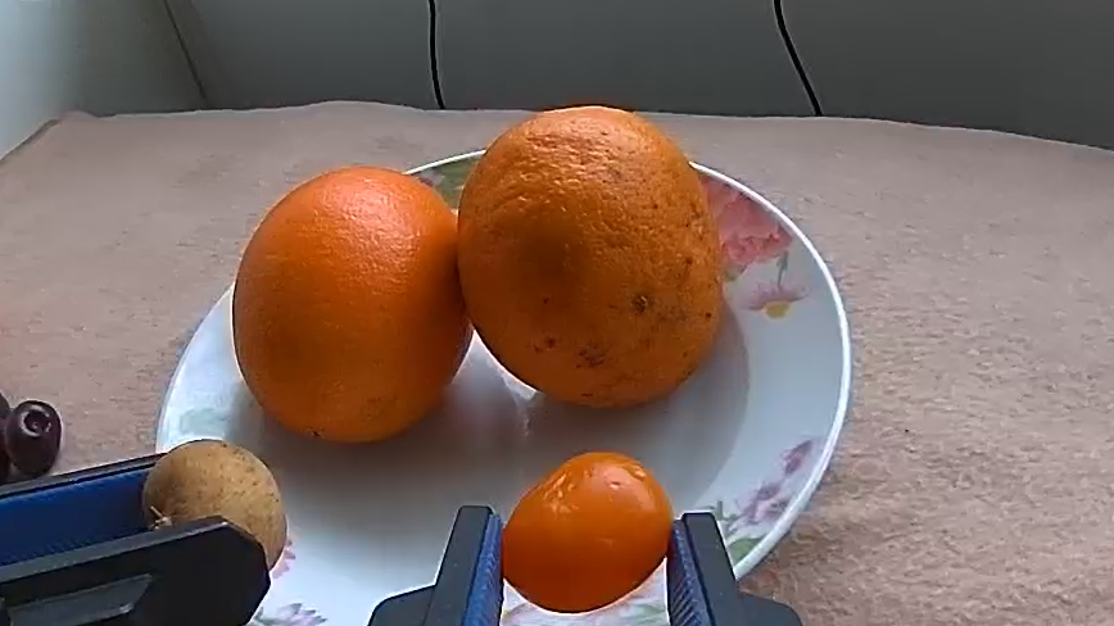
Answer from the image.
How far should the jaws open to grab the small tangerine (centimeters)? Just the number. -> 2.8
Which of the white flowered plate or the small tangerine is the shorter distance from the camera? -> small tangerine
